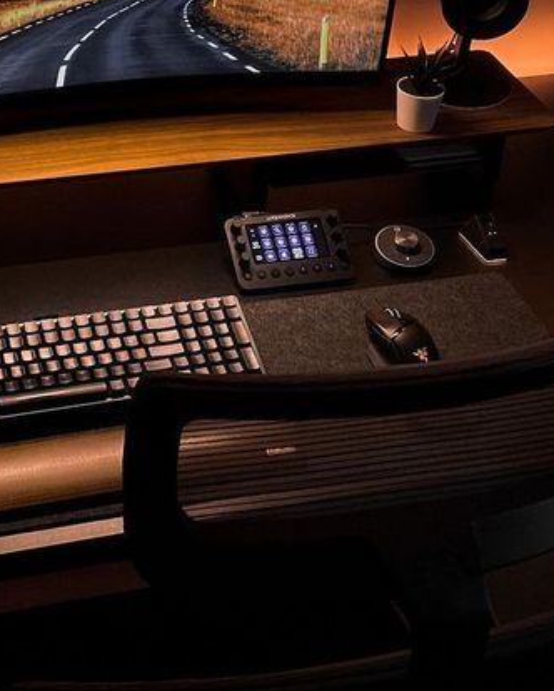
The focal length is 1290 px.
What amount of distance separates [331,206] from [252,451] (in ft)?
3.32

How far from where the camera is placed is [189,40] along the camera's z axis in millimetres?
1826

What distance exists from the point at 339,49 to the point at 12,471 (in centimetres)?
84

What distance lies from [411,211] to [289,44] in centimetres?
31

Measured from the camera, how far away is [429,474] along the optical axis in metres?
0.90

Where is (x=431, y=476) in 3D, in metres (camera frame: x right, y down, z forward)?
(0.10, 0.09, 0.90)

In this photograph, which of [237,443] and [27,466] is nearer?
[237,443]

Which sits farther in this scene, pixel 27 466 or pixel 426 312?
pixel 426 312

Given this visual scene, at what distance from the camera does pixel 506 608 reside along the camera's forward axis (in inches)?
88.9

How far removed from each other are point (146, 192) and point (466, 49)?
0.54m

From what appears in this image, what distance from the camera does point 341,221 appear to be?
6.23 ft

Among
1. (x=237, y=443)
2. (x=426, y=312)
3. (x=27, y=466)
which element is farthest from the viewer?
(x=426, y=312)

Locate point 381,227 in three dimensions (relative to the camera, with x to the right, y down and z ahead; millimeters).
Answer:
(151, -172, 1891)

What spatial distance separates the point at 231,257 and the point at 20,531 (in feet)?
1.76

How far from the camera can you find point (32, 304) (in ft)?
5.62

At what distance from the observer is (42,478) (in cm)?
146

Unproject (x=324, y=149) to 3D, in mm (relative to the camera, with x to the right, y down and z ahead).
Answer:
(70, -285, 1875)

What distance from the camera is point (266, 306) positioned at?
5.73 ft

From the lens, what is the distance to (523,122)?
6.49ft

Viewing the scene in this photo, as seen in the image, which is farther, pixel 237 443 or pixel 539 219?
pixel 539 219

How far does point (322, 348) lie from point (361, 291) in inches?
5.7

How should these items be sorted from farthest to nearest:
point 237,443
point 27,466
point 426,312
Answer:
point 426,312, point 27,466, point 237,443

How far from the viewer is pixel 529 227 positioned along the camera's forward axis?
1.94m
